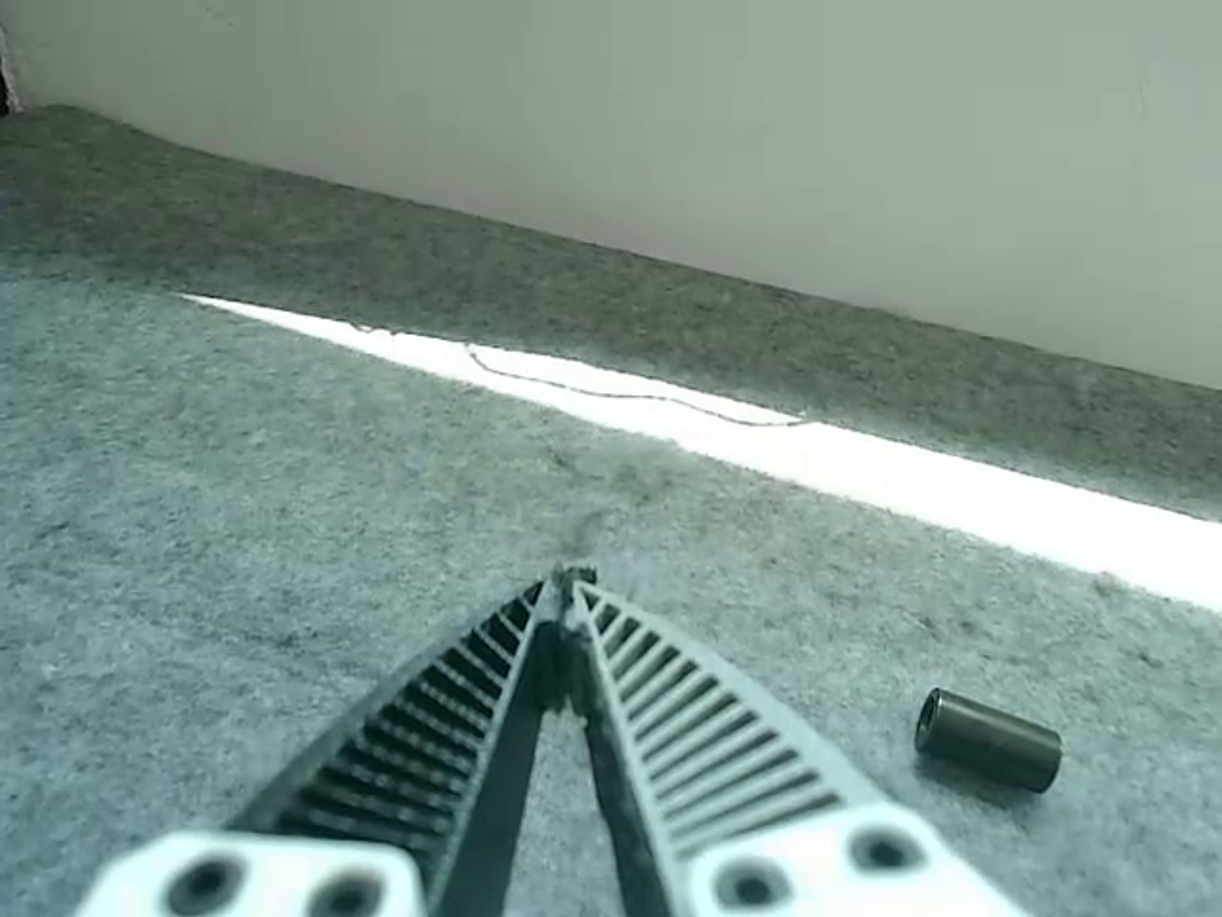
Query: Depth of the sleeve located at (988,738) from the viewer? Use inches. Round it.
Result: 9 inches.
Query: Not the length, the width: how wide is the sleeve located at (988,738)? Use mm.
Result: 19 millimeters.
